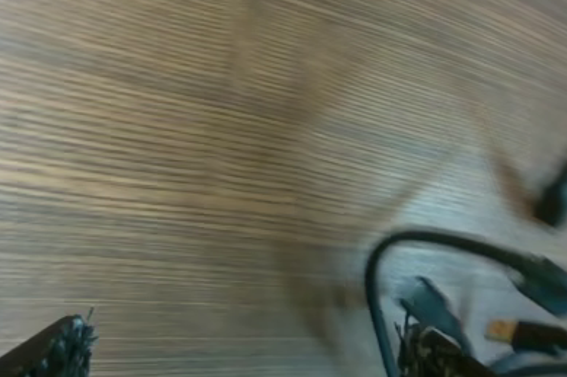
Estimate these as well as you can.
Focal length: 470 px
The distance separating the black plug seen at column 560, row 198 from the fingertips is 28.5 centimeters.
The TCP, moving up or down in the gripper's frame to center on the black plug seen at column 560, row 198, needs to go 7.2 centimeters down.
